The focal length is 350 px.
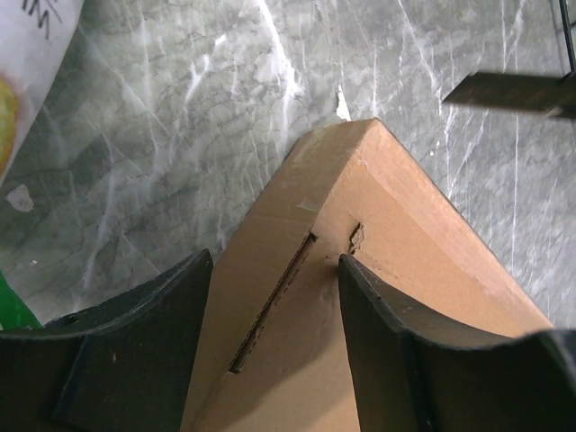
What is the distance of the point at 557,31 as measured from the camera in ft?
1.179

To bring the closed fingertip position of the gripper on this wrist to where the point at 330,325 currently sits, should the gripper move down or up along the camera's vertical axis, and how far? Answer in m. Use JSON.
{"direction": "down", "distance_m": 0.028}

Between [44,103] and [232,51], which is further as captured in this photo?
[232,51]

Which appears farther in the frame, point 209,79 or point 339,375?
point 209,79

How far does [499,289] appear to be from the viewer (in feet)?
0.698

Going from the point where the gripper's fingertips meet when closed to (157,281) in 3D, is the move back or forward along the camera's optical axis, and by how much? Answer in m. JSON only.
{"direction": "back", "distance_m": 0.042}

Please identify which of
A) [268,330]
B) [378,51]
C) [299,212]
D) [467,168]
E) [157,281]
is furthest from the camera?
[467,168]

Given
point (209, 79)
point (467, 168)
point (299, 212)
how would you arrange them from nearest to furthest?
point (299, 212) → point (209, 79) → point (467, 168)

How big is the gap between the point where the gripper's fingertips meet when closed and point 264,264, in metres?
0.004

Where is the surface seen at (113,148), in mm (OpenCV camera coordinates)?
(-79, -32, 159)

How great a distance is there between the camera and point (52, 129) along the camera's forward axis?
14.7cm

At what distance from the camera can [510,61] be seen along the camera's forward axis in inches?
12.58

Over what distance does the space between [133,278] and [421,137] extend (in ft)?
0.716

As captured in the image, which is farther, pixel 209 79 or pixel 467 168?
pixel 467 168

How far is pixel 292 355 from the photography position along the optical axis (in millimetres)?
140

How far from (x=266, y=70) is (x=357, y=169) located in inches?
3.39

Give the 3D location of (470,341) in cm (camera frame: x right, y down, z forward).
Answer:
(3.2, 2.1, 6.1)

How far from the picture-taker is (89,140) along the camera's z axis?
154mm

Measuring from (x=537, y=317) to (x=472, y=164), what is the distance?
12.9 cm

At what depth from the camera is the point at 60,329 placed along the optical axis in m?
0.066

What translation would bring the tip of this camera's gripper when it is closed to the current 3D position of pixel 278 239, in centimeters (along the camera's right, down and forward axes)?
(0.2, -0.8, 0.4)

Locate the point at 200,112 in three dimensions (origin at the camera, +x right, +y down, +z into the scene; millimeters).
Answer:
(-44, -54, 178)

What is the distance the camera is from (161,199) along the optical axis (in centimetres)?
17.1

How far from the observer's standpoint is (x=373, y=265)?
0.160 meters

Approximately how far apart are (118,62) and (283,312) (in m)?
0.132

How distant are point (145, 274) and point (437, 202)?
149mm

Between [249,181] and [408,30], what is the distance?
0.547 feet
